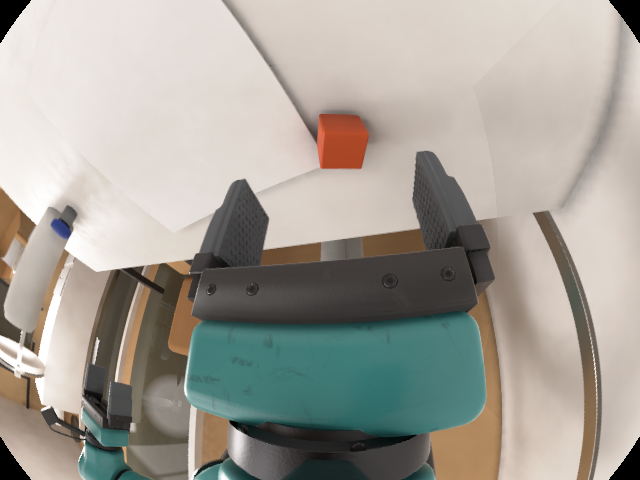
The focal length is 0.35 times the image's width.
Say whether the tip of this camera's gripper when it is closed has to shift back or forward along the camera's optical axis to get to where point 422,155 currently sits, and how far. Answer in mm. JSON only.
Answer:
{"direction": "back", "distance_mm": 28}

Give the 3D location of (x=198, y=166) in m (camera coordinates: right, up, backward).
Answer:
(-0.126, 0.076, -0.203)

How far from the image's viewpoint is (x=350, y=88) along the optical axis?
0.146 m

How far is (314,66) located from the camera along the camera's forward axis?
0.132 m

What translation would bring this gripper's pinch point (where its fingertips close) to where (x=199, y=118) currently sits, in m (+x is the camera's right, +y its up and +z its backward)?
(-0.113, 0.076, -0.032)

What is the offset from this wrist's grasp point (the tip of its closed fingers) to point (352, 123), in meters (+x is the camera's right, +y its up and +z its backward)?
(0.017, 0.058, -0.026)

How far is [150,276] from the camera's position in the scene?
1.769 m

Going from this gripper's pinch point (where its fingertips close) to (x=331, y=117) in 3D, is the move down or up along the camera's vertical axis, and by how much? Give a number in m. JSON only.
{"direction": "up", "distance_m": 0.065}

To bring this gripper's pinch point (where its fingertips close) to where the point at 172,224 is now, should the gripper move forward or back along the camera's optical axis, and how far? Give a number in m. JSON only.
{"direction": "forward", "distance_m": 0.155}

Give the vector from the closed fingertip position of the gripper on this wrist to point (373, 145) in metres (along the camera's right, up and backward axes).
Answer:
(0.041, 0.056, -0.062)

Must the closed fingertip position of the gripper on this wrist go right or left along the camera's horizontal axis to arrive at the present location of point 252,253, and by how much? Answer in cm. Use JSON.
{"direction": "left", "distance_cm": 4.5}

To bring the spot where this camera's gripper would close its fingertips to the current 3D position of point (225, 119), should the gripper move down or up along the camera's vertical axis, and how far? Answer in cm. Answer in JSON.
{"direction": "up", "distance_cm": 7.3}

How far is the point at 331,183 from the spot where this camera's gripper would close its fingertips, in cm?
10.7

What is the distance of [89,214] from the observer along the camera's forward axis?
27.3cm

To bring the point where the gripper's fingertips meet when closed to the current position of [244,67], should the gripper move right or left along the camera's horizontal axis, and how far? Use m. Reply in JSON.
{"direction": "left", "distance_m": 0.063}

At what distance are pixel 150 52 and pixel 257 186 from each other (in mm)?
175

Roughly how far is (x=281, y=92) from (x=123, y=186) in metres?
0.244

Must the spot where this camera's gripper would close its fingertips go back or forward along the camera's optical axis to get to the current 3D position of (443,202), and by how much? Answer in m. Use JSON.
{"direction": "back", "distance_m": 0.047}

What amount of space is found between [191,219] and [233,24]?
9.56 inches

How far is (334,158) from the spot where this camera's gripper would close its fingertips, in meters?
0.047
